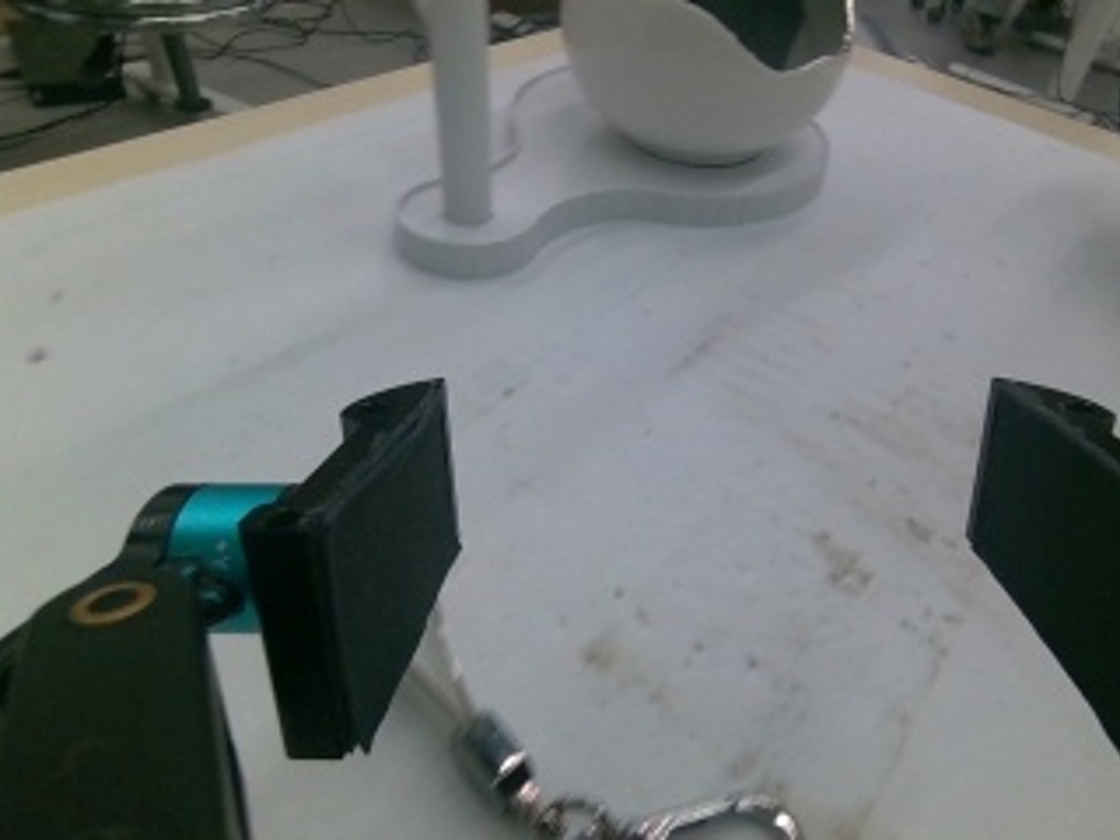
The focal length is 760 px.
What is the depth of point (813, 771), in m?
0.18
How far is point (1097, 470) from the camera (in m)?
0.08
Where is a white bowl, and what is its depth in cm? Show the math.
Pixel: (705, 99)
Edges: (579, 82), (834, 82)
Apparent size = 834 - 579 = 255 px
Physical size: about 11.3 cm
Distance = focal length * physical size / apparent size = 760 * 11.3 / 255 = 33.7 cm
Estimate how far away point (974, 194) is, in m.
0.42
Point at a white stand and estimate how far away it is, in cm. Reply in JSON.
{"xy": [579, 180], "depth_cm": 34.2}
